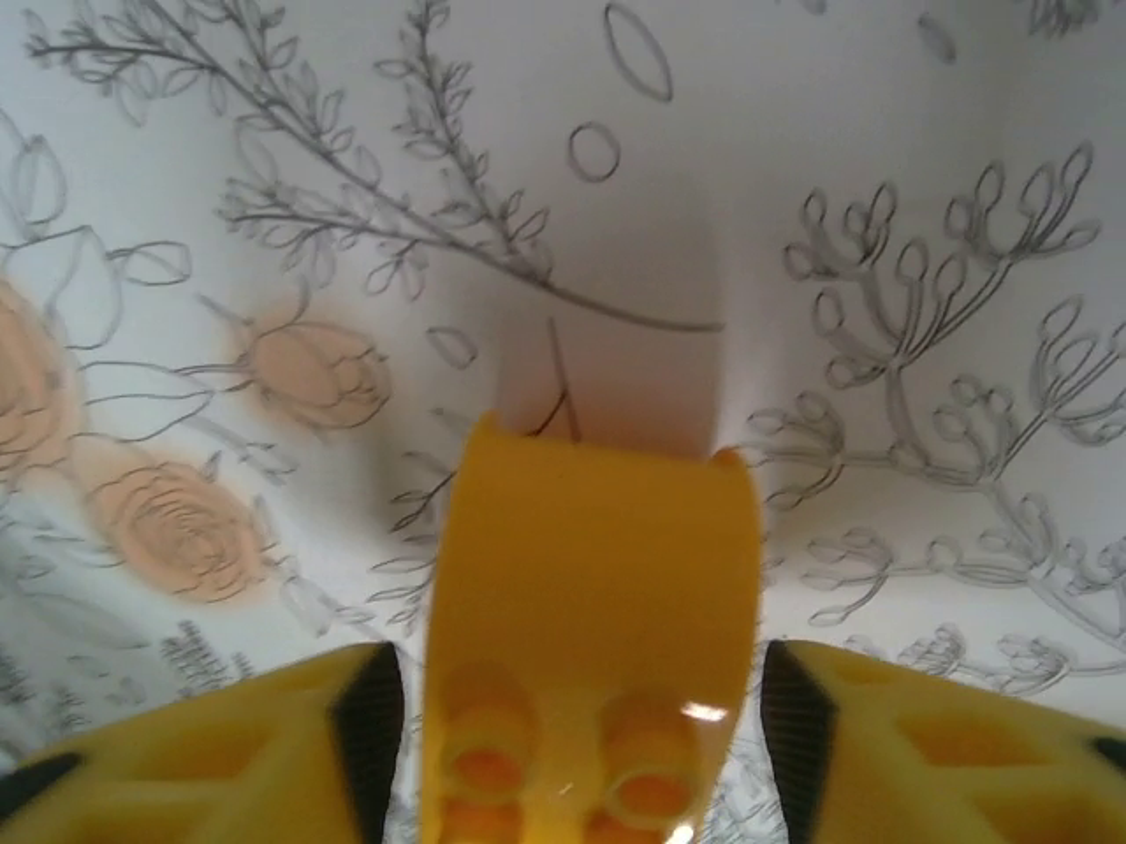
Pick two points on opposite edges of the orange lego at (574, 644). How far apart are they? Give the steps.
Real span ~ 3.3 cm
Opposite edges: (431, 627), (749, 665)
Span in the image = sqrt((749 - 431)**2 + (665 - 627)**2) = 320 px
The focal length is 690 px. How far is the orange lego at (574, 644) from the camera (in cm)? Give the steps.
Depth = focal length * real span / span in the image = 690 * 3.3 / 320 = 7.1 cm
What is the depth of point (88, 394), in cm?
9.9
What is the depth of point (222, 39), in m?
0.077
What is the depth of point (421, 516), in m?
0.104
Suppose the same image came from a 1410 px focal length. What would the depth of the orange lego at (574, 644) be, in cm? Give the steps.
Depth = focal length * real span / span in the image = 1410 * 3.3 / 320 = 14.5 cm
